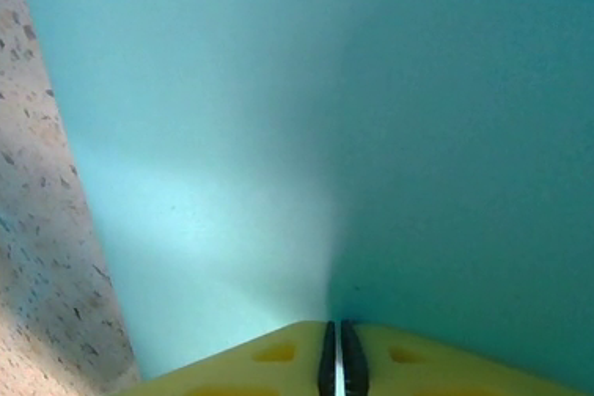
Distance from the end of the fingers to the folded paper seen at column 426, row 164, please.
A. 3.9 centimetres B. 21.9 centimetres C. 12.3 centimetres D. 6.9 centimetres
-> A
